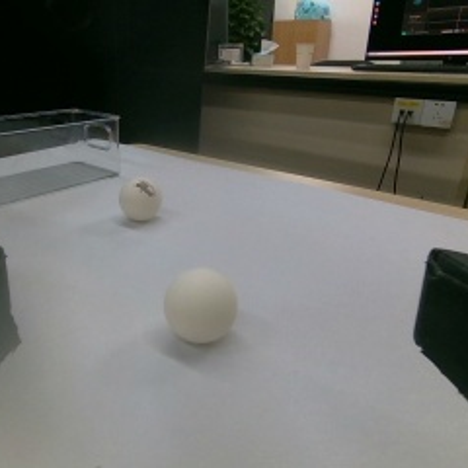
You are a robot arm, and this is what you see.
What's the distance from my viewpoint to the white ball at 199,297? 21.3 centimeters.
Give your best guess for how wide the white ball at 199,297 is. 3.7 centimeters.
